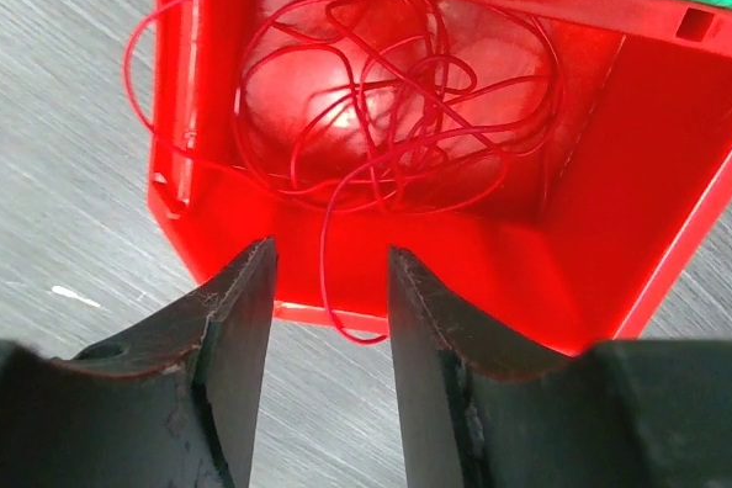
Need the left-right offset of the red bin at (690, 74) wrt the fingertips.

10.9 centimetres to the right

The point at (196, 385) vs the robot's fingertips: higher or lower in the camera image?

lower

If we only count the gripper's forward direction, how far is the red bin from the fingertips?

4.8 centimetres

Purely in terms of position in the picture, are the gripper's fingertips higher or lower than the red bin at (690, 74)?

lower

